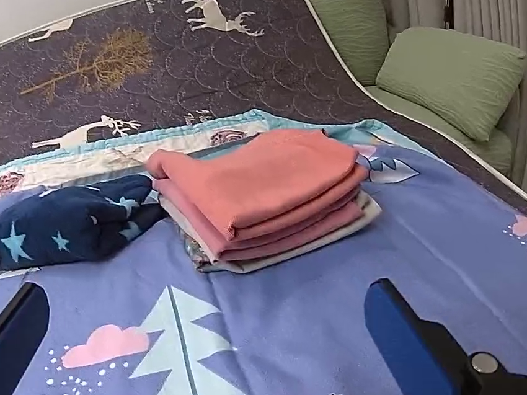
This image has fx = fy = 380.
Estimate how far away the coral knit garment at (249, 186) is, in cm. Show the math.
True size ~ 20.2 cm
Edges: (186, 198), (362, 167)
Size in the image = sqrt((362 - 186)**2 + (198 - 167)**2) = 179 px
Depth = focal length * true size / size in the image = 380 * 20.2 / 179 = 42.9 cm
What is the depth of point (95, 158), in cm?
89.5
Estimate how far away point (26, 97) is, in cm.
112.3
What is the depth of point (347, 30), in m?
1.239
